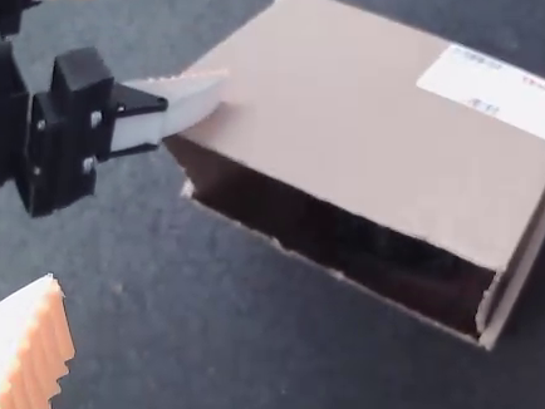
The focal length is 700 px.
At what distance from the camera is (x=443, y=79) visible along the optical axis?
30.8 centimetres

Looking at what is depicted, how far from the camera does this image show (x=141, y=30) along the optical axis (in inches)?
19.51

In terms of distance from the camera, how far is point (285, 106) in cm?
30.2

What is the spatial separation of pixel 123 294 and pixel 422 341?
0.203 metres

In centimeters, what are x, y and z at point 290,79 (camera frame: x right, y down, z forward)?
(0.8, -5.7, 31.4)

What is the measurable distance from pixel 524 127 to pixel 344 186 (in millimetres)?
87

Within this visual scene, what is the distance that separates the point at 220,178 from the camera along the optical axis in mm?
373

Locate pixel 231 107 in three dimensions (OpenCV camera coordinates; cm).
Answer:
(-1.8, -4.3, 30.5)

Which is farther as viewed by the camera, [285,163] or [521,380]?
[521,380]

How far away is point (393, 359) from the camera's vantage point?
0.394 m

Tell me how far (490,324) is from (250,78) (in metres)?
0.157

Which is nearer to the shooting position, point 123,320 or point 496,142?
point 496,142

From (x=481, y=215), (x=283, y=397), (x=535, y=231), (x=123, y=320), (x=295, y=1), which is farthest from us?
(x=123, y=320)

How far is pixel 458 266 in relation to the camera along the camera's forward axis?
370mm

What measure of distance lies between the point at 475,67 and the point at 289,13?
3.92 inches

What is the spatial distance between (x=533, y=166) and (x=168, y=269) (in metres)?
0.260

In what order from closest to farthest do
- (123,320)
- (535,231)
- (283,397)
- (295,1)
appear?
1. (535,231)
2. (295,1)
3. (283,397)
4. (123,320)

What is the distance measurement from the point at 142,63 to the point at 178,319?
186 millimetres

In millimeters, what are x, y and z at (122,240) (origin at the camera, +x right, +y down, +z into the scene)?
(-104, 25, 469)

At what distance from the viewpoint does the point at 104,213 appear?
1.567ft

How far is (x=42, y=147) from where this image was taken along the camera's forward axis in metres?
0.244

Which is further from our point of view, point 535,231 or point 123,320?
point 123,320

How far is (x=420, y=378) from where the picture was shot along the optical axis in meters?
0.387
